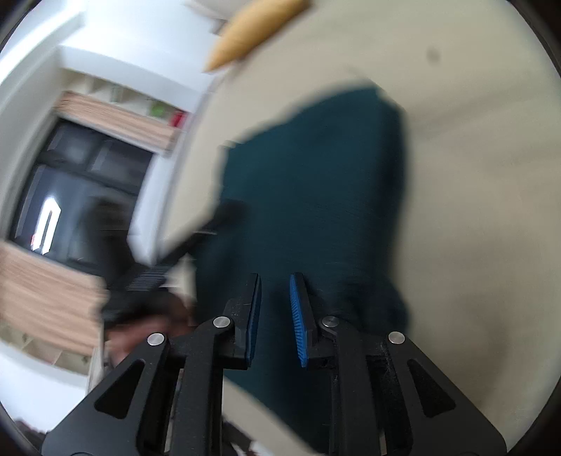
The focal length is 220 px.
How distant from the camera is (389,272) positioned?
0.10m

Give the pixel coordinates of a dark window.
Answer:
[69,189]

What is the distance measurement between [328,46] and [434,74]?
0.626ft

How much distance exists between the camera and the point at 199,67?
1.58 metres

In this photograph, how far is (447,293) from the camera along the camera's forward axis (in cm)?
7.7

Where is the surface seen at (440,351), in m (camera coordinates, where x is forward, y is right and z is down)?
(0.070, 0.078, 0.059)

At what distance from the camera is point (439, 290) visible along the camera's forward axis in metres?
0.08

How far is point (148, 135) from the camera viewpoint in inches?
77.78

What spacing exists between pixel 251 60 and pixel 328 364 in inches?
29.14

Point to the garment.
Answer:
(315, 183)

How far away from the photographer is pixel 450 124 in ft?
0.29

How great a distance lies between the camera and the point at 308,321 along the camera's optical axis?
74mm

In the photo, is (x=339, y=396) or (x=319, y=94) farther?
(x=319, y=94)

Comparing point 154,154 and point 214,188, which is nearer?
point 214,188

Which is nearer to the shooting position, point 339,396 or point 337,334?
point 339,396

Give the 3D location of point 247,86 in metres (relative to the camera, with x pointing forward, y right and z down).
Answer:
(0.437, -0.076, -0.346)

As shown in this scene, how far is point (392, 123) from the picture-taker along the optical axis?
4.67 inches

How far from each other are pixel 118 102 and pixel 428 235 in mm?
2897

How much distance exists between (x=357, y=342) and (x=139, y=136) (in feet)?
8.80
